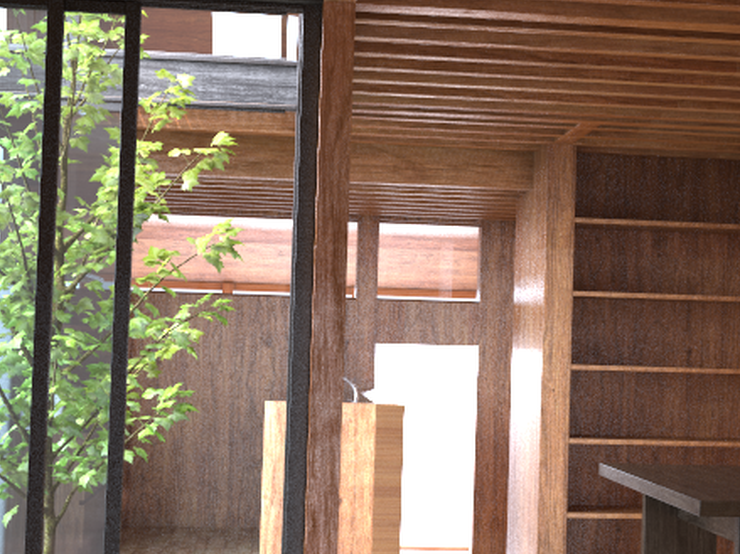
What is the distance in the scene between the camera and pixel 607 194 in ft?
26.4

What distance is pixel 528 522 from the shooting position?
783cm

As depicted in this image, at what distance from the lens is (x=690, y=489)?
222 inches

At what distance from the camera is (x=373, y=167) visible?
8.03 metres

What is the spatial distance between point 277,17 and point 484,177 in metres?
1.76

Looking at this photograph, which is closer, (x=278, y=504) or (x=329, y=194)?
(x=329, y=194)

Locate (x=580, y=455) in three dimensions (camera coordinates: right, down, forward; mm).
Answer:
(1135, 962, 7980)

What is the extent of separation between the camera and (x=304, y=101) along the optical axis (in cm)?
471

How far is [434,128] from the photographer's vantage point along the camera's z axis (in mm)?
7293

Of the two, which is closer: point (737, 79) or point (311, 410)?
point (311, 410)

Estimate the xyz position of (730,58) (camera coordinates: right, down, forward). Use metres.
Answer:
(1.29, -0.78, 5.27)

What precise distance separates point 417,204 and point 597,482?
7.56 ft

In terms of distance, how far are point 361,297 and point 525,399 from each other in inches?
88.5

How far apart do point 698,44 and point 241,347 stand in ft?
17.5

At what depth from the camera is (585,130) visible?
714cm

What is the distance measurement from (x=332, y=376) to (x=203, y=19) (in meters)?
2.67

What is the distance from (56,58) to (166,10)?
86.3 inches

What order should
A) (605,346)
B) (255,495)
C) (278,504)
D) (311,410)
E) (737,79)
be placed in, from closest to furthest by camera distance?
(311,410) < (737,79) < (278,504) < (605,346) < (255,495)

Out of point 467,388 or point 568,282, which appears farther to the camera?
point 467,388

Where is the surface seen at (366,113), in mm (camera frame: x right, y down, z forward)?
(-13, -763, 6998)

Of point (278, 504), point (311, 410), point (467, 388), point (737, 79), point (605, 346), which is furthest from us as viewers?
point (467, 388)

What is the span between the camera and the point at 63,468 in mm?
4641

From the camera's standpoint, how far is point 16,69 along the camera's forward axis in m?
4.64
